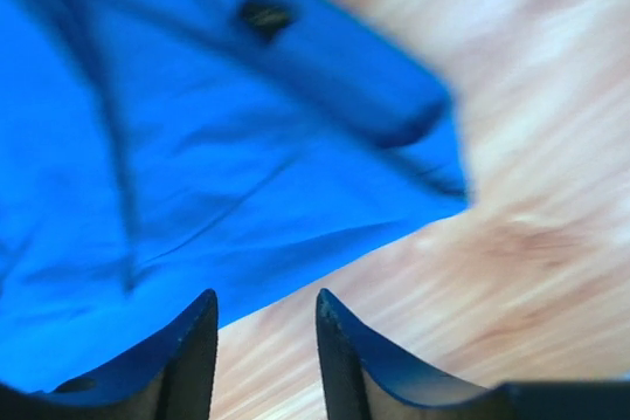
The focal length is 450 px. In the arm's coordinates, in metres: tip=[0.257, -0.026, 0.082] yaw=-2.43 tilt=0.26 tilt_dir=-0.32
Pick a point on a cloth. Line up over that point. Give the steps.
Cloth: at (137, 136)
Going straight down, the gripper lands at: (288, 197)
Error right in the image ≈ -0.064 m
Error up in the image ≈ 0.026 m
Image right, in the arm's axes = (cos(yaw), sin(yaw)) = (cos(-2.43), sin(-2.43)) = (-0.757, -0.653)
Image up, in the arm's axes = (-sin(yaw), cos(yaw)) = (0.653, -0.757)
Move = error right × image right + error up × image up = -0.064 × (-0.757, -0.653) + 0.026 × (0.653, -0.757) = (0.065, 0.022) m
Goal = tip + move = (0.257, -0.026) + (0.065, 0.022) = (0.322, -0.004) m
Distance to move = √(0.065² + 0.022²) = 0.069 m
Lined up before moving (within 0.02 m)? 0.069 ≥ 0.02, so no
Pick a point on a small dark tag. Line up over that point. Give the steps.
Small dark tag: at (267, 13)
Going straight down, the gripper lands at: (288, 197)
Error right in the image ≈ -0.008 m
Error up in the image ≈ 0.075 m
Image right, in the arm's axes = (cos(yaw), sin(yaw)) = (cos(-2.43), sin(-2.43)) = (-0.757, -0.653)
Image up, in the arm's axes = (-sin(yaw), cos(yaw)) = (0.653, -0.757)
Move = error right × image right + error up × image up = -0.008 × (-0.757, -0.653) + 0.075 × (0.653, -0.757) = (0.055, -0.052) m
Goal = tip + move = (0.257, -0.026) + (0.055, -0.052) = (0.312, -0.078) m
Distance to move = √(0.055² + (-0.052)²) = 0.076 m
Lined up before moving (within 0.02 m)? 0.076 ≥ 0.02, so no
